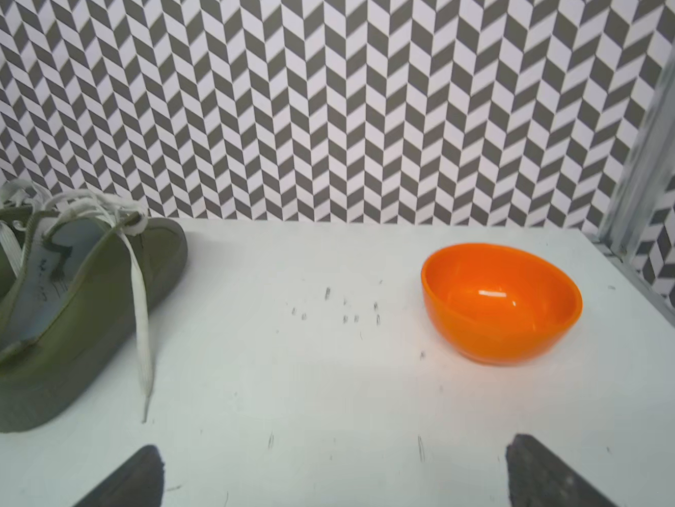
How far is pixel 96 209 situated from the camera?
284 mm

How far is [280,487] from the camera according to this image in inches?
7.91

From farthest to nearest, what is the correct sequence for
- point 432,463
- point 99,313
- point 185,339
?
point 185,339, point 99,313, point 432,463

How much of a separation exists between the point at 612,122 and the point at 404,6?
27.1 cm

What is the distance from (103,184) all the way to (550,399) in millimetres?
604

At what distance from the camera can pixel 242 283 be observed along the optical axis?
0.368 meters

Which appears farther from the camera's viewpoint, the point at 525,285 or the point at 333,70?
the point at 333,70

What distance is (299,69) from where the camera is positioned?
41.6 centimetres

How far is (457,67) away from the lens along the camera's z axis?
1.348 feet

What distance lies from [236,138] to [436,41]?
10.52 inches

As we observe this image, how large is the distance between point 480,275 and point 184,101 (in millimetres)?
409

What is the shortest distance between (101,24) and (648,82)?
2.093 ft

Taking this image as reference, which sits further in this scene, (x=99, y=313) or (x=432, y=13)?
(x=432, y=13)

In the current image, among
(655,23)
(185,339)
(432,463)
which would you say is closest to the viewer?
(432,463)

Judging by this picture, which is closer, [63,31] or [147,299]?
[147,299]

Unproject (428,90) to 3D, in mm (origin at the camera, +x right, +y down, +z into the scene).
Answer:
(106, -181, 423)

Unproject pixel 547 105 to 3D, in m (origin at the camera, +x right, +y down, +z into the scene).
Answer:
(0.241, -0.160, 0.428)

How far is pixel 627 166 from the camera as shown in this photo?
0.455 metres

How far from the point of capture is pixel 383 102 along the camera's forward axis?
1.415ft

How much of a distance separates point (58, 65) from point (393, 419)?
0.568m

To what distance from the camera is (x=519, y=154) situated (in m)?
0.456

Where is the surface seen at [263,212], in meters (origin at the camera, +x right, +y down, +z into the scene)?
(-0.113, -0.057, 0.509)

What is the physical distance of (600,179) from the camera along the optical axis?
1.530 ft
